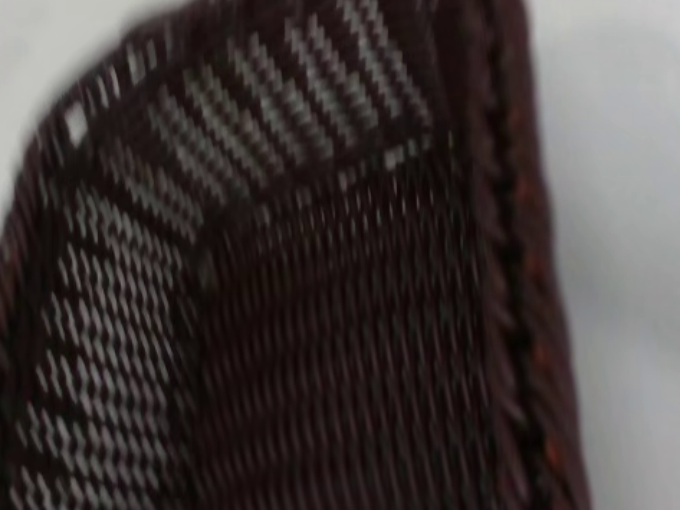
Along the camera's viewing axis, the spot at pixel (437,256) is 0.349 m out.
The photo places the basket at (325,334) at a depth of 0.353 m.
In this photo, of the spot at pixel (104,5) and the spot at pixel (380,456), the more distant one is the spot at pixel (104,5).
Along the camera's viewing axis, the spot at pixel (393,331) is 0.340 m out.
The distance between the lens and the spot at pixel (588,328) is 0.308 m.
